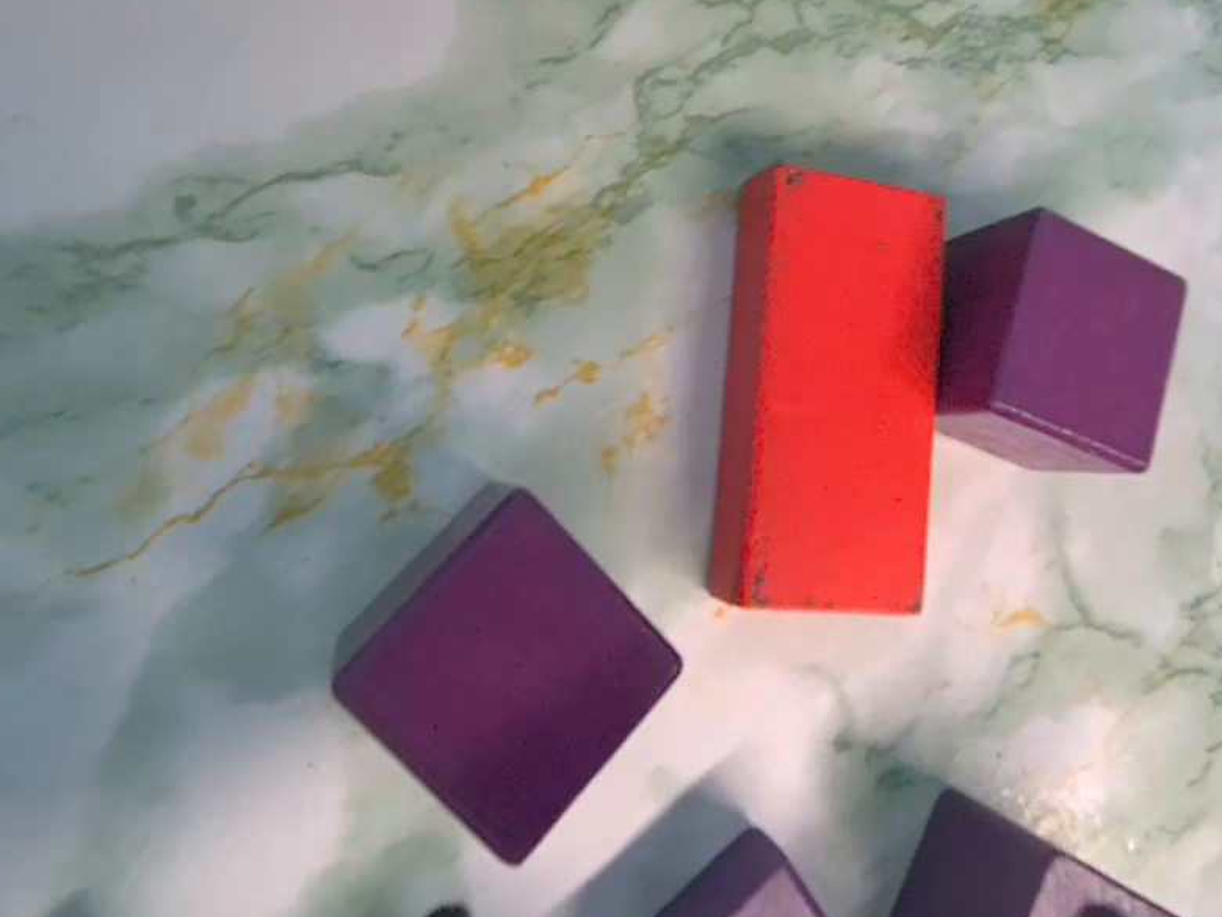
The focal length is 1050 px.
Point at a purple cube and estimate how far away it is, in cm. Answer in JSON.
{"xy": [1053, 339], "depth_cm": 15.3}
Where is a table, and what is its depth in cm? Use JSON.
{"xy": [10, 135], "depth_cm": 13.4}
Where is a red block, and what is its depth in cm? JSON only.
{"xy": [826, 392], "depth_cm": 15.5}
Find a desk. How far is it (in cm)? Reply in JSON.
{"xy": [108, 52], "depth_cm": 13.8}
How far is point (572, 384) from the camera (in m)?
0.157
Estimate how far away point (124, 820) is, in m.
0.132
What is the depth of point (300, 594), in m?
0.142
